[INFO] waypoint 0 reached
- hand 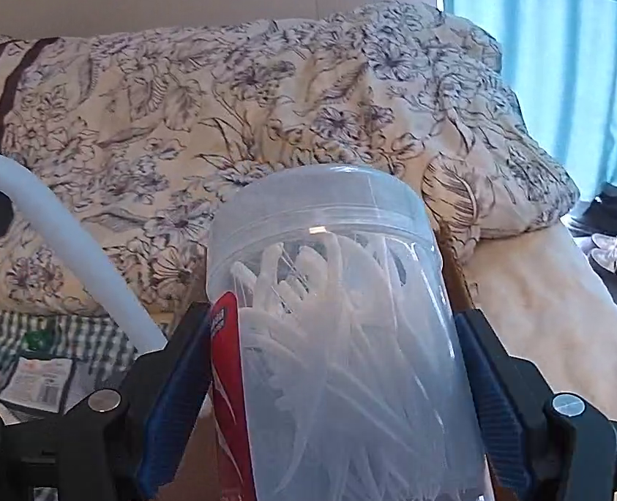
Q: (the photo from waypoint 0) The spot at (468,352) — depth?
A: Approx. 0.096 metres
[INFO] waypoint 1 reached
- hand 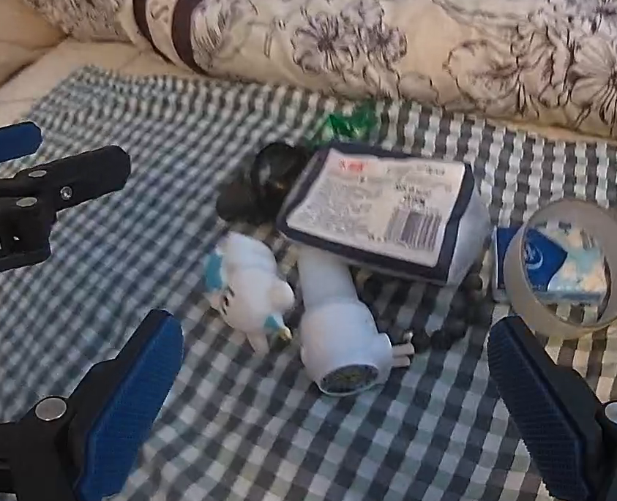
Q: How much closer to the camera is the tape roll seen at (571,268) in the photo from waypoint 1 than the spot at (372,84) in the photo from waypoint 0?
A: 0.361 metres
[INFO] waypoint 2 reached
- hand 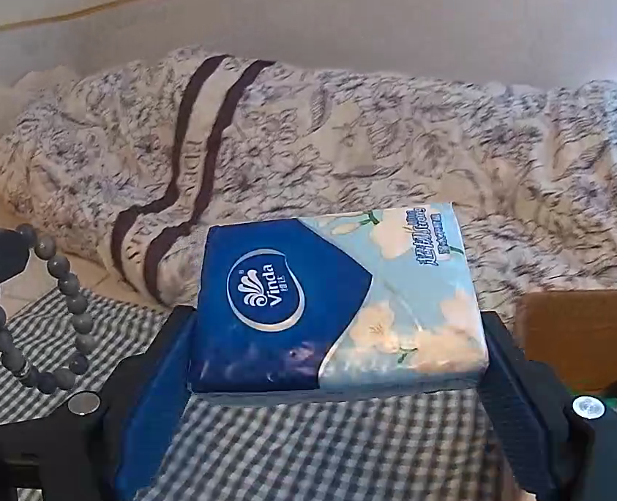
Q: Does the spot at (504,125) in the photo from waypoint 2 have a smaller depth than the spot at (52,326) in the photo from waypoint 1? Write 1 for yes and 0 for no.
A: 0
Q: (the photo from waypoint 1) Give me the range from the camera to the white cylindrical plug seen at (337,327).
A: Approx. 0.240 metres
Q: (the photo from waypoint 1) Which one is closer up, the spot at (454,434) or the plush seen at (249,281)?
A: The spot at (454,434)
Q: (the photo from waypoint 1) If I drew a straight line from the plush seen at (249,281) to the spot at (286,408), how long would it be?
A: Approx. 0.077 metres
